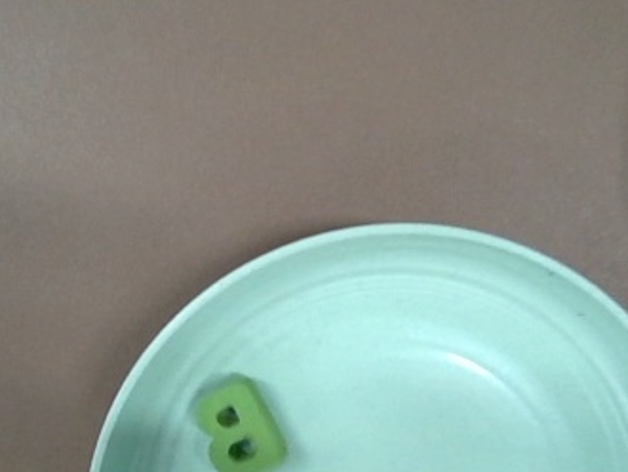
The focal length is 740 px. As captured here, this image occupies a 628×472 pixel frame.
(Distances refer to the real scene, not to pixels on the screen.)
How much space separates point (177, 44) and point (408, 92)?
0.250 ft

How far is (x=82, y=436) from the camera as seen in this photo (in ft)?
0.807

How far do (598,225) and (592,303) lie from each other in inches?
1.36

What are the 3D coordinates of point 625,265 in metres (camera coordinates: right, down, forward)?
(0.105, 0.010, 0.248)

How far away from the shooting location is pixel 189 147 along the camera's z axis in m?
0.247

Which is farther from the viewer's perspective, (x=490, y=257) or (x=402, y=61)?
(x=402, y=61)

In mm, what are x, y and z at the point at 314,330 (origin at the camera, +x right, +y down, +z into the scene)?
(0, 31, 240)

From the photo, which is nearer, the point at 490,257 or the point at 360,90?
the point at 490,257

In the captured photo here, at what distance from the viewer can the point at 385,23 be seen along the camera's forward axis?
0.814 feet

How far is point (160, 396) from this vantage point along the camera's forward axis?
0.231 meters

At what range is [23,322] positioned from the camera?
9.70 inches

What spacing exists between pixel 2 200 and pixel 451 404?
0.537 feet

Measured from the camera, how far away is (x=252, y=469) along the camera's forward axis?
0.233 meters

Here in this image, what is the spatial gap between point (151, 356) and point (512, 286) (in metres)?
0.114

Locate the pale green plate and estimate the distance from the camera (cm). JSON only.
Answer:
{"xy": [539, 417], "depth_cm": 24.1}

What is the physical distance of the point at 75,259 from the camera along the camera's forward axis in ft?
0.810

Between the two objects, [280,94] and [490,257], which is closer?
[490,257]

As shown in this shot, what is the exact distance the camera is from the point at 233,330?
0.234m
